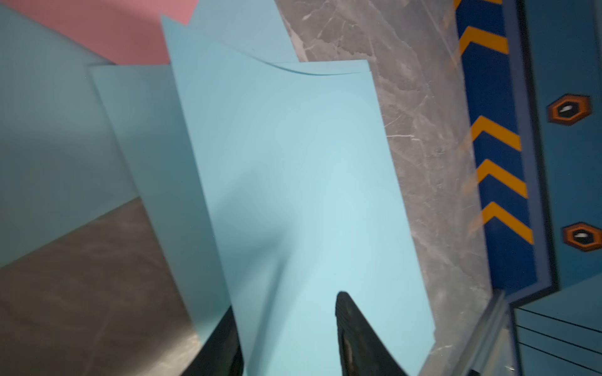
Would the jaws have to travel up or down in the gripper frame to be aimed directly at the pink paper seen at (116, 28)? up
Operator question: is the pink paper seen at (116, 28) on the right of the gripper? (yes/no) no
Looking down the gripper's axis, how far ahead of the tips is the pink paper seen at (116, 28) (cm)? 5.4 cm
